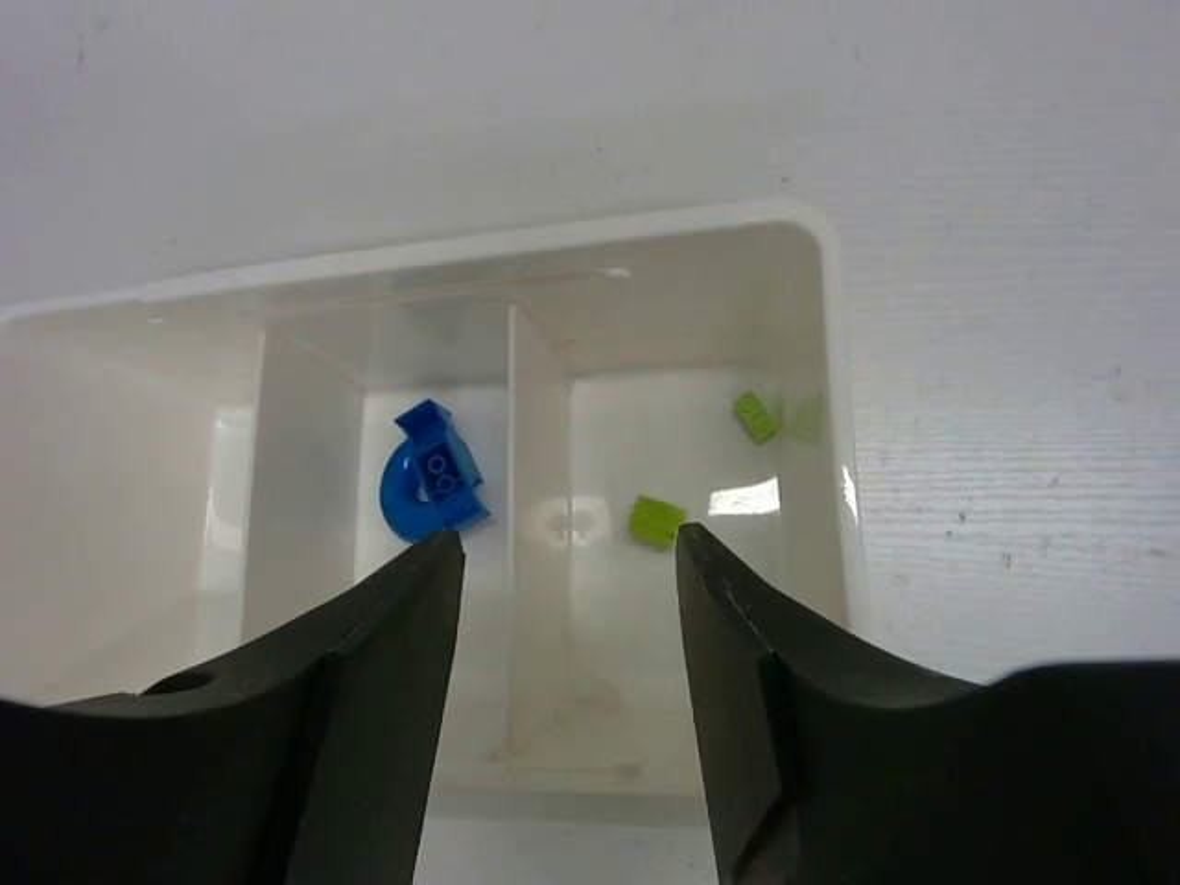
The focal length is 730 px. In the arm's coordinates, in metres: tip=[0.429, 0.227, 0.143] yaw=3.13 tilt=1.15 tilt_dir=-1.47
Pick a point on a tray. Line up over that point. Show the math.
Tray: pixel (834, 369)
Going straight down, the gripper lands at: (657, 584)
Offset right in the picture ≈ 0.057 m
Offset up in the picture ≈ 0.039 m
Picture right, in the arm's axes = (cos(yaw), sin(yaw)) = (cos(3.13), sin(3.13)) = (-1.000, 0.012)
Picture up, in the arm's axes = (-sin(yaw), cos(yaw)) = (-0.012, -1.000)
Move = offset right × picture right + offset up × picture up = 0.057 × (-1.000, 0.012) + 0.039 × (-0.012, -1.000) = (-0.057, -0.038) m
New position = tip + move = (0.429, 0.227) + (-0.057, -0.038) = (0.372, 0.189) m
Distance to move = √((-0.057)² + (-0.038)²) = 0.069 m
Already lined up (within 0.02 m)? 0.069 ≥ 0.02, so no
